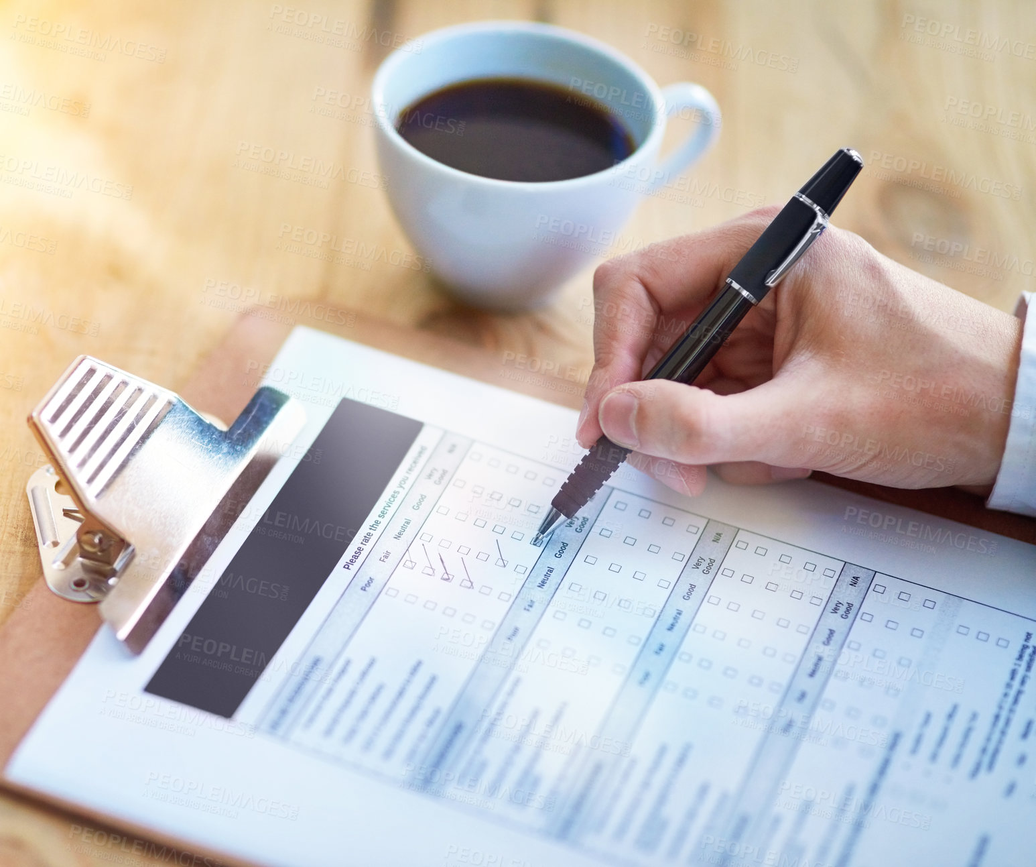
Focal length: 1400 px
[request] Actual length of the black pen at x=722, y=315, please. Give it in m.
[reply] Best guess, 0.138 m.
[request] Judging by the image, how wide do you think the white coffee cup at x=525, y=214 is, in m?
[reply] My estimate is 0.100 m.
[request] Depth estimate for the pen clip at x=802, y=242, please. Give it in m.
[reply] 0.380 m.
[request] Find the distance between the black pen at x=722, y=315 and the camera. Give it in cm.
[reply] The camera is 37.9 cm from the black pen at x=722, y=315.
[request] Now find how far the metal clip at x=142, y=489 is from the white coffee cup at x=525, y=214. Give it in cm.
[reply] It's about 12.9 cm.
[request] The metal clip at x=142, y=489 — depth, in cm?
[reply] The metal clip at x=142, y=489 sits about 36.4 cm away.
